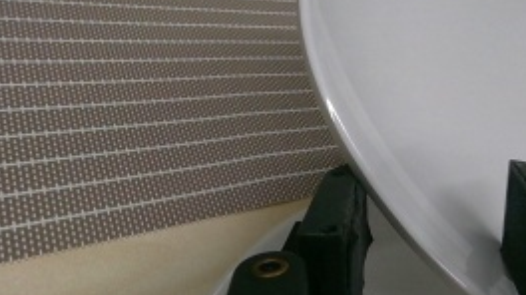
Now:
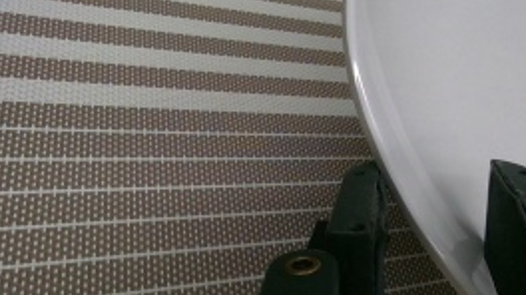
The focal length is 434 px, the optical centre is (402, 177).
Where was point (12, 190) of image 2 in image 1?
out of view
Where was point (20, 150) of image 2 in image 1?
out of view
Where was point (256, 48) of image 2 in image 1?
out of view
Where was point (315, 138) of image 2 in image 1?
out of view
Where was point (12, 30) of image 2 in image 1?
out of view
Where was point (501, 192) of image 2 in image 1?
on the gripper
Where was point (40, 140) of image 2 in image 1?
out of view
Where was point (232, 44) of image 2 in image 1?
out of view
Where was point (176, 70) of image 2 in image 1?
out of view
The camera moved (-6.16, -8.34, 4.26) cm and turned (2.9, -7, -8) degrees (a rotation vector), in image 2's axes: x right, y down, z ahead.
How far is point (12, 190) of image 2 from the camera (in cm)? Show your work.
Same point in image 1: out of view, so can't triangulate
Depth ≈ 13.8 cm
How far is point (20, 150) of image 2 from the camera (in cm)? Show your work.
Same point in image 1: out of view, so can't triangulate
Depth ≈ 14.5 cm
